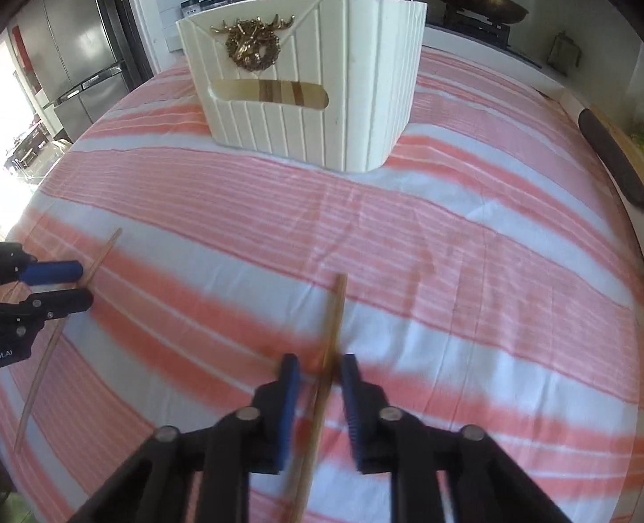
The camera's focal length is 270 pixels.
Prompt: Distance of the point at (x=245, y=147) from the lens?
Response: 20.1 cm

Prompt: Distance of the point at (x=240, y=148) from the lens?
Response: 20.4 cm

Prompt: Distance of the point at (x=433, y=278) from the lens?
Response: 14.1 cm

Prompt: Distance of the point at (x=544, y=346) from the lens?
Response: 11.5 cm

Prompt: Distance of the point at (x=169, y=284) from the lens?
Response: 14.4 cm

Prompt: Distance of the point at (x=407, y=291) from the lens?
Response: 13.8 cm

